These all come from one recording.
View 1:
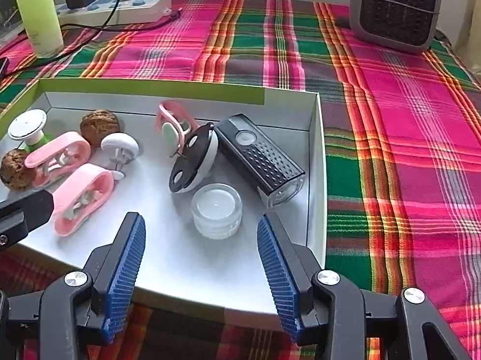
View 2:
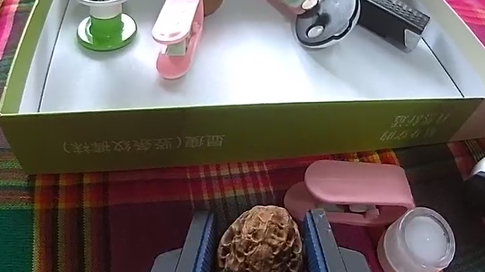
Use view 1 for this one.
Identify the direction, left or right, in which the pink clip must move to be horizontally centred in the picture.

right

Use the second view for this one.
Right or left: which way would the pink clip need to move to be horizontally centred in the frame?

left

